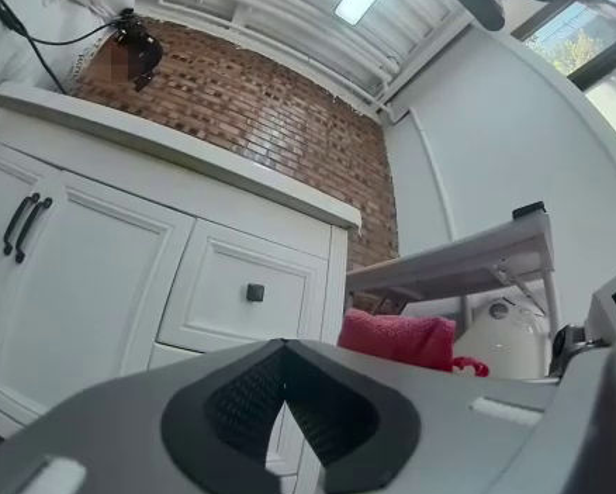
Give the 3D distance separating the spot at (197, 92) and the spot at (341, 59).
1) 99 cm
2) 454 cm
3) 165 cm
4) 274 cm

3)

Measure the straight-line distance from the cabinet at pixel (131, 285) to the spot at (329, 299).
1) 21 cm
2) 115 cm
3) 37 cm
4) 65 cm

3)

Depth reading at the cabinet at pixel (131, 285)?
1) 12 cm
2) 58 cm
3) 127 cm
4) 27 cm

4)

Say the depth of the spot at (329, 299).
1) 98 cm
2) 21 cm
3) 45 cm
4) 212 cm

3)

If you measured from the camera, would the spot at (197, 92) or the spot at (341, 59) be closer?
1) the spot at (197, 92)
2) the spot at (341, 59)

1)

